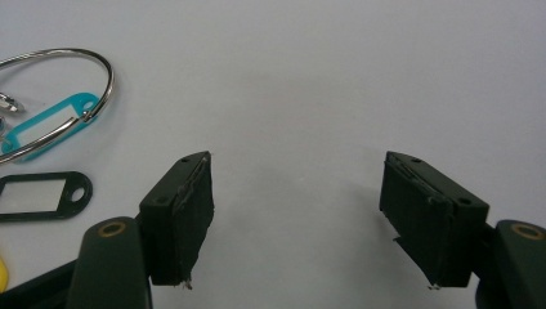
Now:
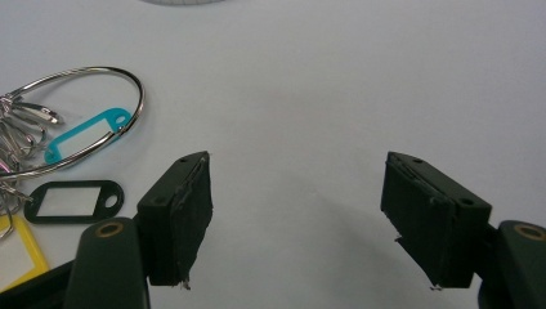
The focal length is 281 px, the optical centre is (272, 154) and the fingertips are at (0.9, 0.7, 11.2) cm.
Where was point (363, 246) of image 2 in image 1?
[361, 244]
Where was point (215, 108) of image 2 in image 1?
[194, 91]
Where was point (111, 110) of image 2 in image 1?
[77, 95]
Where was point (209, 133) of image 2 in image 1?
[187, 118]
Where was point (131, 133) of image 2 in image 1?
[100, 120]
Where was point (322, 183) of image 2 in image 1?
[315, 175]
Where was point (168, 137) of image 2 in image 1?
[140, 122]
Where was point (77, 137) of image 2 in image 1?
[40, 125]
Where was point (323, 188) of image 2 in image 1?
[317, 181]
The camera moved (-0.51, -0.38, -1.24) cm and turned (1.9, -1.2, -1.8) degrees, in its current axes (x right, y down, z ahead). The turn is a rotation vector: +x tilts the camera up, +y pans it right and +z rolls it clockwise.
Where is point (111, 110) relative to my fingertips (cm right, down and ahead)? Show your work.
Match in image 1: (77, 95)
Lens distortion: small
With the camera's turn undone = (77, 95) rotated by (-1.9, 1.2, 1.8) degrees = (89, 100)
Parallax in x = 89 − 111 = -22 px
Pixels from centre = 89 − 272 = -183 px
Depth = (focal length × move right − pixels from centre × move ahead) / parallax = (281 × (-0.51) − (-183) × (-1.24)) / (-22) = (-143.31 − 226.92) / (-22) = -370.23 / (-22) = 16.8 cm
Right of the camera = (x − centre x) × depth / focal length = (111 − 272) × 16.8 / 281 = -9.6 cm
Down from the camera = (y − centre y) × depth / focal length = (110 − 154) × 16.8 / 281 = -2.6 cm
From the fingertips = (right, down, depth) − fingertips = (-9.6, -2.6, 16.8) − (0.9, 0.7, 11.2) = (-10.5, -3.3, 5.6) cm
Is that point where the fingertips would close? no
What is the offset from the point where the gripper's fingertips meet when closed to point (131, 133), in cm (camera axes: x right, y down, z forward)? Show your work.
Match in image 1: (100, 120)
Lens distortion: small
With the camera's turn undone = (100, 120) rotated by (-1.9, 1.2, 1.8) degrees = (110, 125)
Parallax in x = 110 − 131 = -21 px
Pixels from centre = 110 − 272 = -162 px
Depth = (focal length × move right − pixels from centre × move ahead) / parallax = (281 × (-0.51) − (-162) × (-1.24)) / (-21) = (-143.31 − 200.88) / (-21) = -344.19 / (-21) = 16.4 cm
Right of the camera = (x − centre x) × depth / focal length = (131 − 272) × 16.4 / 281 = -8.2 cm
Down from the camera = (y − centre y) × depth / focal length = (133 − 154) × 16.4 / 281 = -1.2 cm
From the fingertips = (right, down, depth) − fingertips = (-8.2, -1.2, 16.4) − (0.9, 0.7, 11.2) = (-9.1, -1.9, 5.2) cm
Is that point where the fingertips would close? no
